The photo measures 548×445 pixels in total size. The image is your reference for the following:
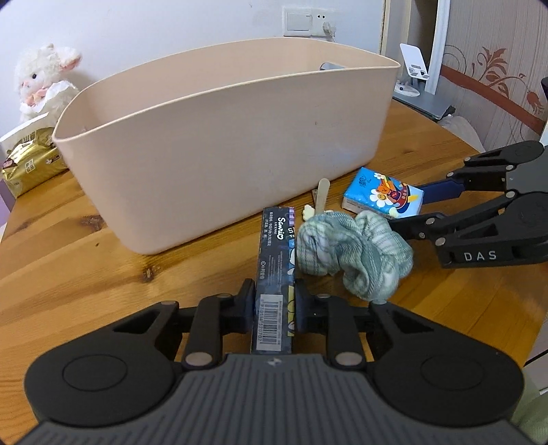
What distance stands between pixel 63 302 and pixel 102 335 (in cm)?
16.3

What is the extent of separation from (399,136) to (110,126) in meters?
0.35

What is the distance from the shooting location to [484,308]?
0.477 feet

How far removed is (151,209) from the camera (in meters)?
0.15

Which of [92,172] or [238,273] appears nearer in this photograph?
[92,172]

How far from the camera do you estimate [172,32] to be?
0.41 m

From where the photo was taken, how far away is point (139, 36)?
15.09 inches

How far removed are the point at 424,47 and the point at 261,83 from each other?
3.392 ft

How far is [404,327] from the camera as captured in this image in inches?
3.09

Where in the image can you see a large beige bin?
(223, 137)

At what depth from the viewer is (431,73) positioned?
0.61 metres

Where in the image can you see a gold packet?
(31, 164)

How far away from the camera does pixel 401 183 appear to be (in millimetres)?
209

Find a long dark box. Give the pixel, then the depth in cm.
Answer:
[276, 260], 13.4 cm

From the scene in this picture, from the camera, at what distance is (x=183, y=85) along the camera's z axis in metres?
0.27

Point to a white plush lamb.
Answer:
(45, 82)

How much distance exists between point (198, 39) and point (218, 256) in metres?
0.54

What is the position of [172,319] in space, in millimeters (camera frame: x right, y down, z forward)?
(-37, 35, 83)

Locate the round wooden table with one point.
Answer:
(86, 267)

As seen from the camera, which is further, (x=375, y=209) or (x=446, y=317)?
(x=375, y=209)

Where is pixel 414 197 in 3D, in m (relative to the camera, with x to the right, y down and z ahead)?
(0.121, -0.022, 0.198)

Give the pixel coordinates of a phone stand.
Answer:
[415,61]

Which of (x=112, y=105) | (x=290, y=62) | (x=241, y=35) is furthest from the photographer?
(x=241, y=35)
